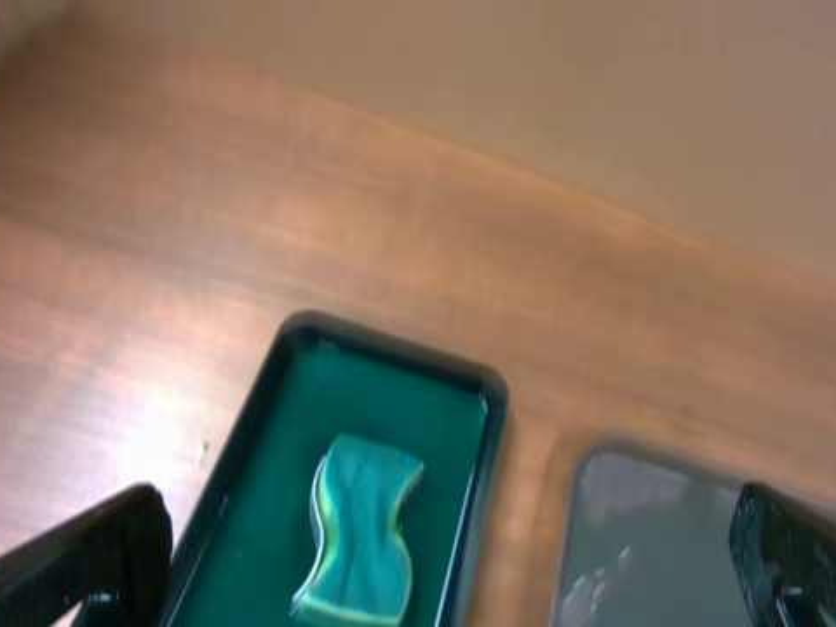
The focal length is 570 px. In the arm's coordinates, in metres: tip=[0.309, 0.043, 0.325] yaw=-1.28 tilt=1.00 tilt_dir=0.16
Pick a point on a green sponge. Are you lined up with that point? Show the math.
Green sponge: pixel (356, 589)
Going straight down, the gripper lands at: (355, 608)
Error right in the picture ≈ -0.001 m
Error up in the picture ≈ 0.011 m
Picture right, in the arm's axes = (cos(yaw), sin(yaw)) = (cos(-1.28), sin(-1.28)) = (0.287, -0.958)
Picture up, in the arm's axes = (-sin(yaw), cos(yaw)) = (0.958, 0.287)
Move = error right × picture right + error up × picture up = -0.001 × (0.287, -0.958) + 0.011 × (0.958, 0.287) = (0.010, 0.004) m
Target = tip + move = (0.309, 0.043) + (0.010, 0.004) = (0.319, 0.047) m
Distance to move = √(0.010² + 0.004²) = 0.011 m
Lined up (within 0.02 m)? 0.011 < 0.02, so yes
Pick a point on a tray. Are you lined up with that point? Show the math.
Tray: pixel (352, 382)
Going straight down, the gripper lands at: (355, 608)
Error right in the picture ≈ -0.015 m
Error up in the picture ≈ 0.165 m
Picture right, in the arm's axes = (cos(yaw), sin(yaw)) = (cos(-1.28), sin(-1.28)) = (0.287, -0.958)
Picture up, in the arm's axes = (-sin(yaw), cos(yaw)) = (0.958, 0.287)
Move = error right × picture right + error up × picture up = -0.015 × (0.287, -0.958) + 0.165 × (0.958, 0.287) = (0.154, 0.062) m
Target = tip + move = (0.309, 0.043) + (0.154, 0.062) = (0.463, 0.105) m
Distance to move = √(0.154² + 0.062²) = 0.166 m
Lined up (within 0.02 m)? 0.166 ≥ 0.02, so no
